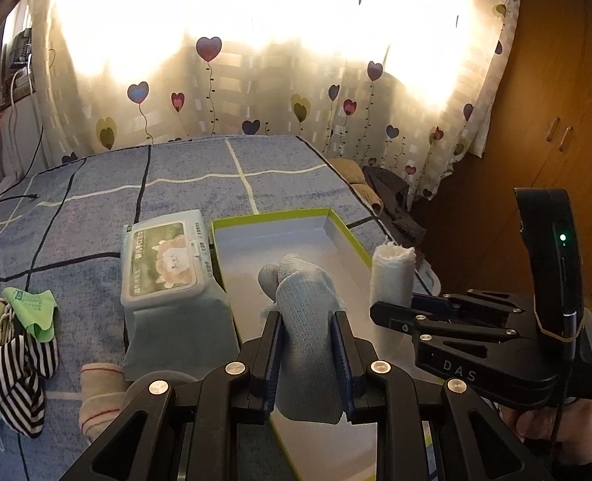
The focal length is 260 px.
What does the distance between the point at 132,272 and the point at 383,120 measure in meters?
0.833

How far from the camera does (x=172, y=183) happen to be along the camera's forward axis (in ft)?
1.175

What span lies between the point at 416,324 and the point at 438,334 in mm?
18

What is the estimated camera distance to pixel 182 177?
37.5cm

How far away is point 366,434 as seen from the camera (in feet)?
0.525

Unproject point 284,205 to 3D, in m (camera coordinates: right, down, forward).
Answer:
(-0.016, -0.050, 0.363)

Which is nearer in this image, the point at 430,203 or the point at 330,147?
the point at 330,147

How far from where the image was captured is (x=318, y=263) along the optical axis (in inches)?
11.61

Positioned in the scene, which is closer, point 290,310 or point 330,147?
point 290,310

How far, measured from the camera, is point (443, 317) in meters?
0.165

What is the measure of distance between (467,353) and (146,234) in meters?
0.244

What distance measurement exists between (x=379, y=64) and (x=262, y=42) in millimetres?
369

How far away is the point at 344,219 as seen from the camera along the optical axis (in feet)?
1.184

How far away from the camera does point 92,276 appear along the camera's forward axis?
21.4cm

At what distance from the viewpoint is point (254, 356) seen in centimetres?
8.4

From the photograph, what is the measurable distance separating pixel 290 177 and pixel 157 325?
0.336 meters

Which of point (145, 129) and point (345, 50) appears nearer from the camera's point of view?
point (145, 129)

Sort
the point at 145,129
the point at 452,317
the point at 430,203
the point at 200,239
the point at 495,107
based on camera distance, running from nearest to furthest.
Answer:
the point at 452,317
the point at 200,239
the point at 145,129
the point at 495,107
the point at 430,203

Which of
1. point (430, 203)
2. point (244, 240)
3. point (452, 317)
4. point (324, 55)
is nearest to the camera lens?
point (452, 317)

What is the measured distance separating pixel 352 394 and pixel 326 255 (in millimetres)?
243

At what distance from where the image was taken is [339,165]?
0.616 meters

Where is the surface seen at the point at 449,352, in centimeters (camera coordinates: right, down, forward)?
(7.3, 5.3, 9.7)

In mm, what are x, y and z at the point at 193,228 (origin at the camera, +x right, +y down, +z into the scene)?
(-91, -11, 214)
